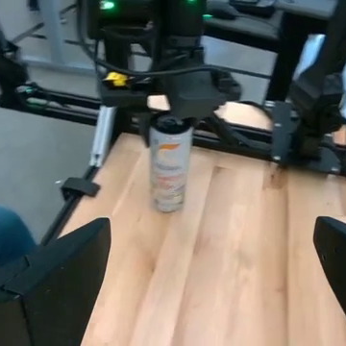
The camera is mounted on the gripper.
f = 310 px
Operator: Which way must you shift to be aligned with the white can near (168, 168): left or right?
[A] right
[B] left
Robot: B
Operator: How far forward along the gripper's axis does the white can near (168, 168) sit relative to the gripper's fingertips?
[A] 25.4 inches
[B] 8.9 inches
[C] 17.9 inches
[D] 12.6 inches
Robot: D
